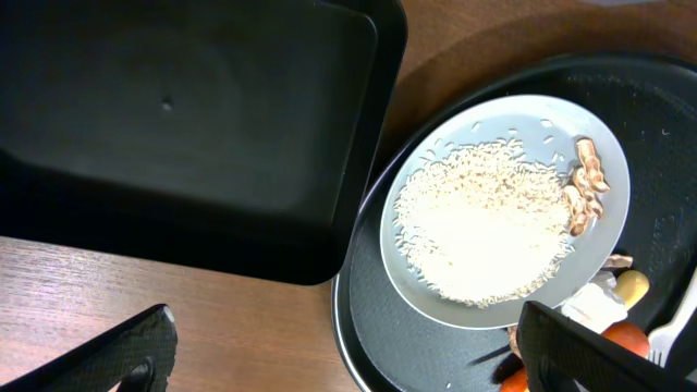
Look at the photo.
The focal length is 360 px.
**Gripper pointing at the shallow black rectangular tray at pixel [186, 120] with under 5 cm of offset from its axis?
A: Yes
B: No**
B

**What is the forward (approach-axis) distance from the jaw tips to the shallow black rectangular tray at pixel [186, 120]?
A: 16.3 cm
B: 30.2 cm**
A

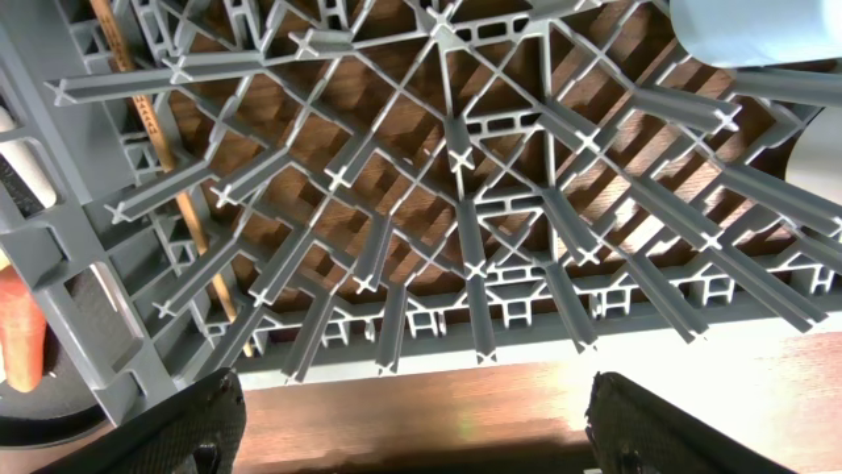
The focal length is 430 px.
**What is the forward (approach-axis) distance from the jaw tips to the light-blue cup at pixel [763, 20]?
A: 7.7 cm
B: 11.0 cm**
B

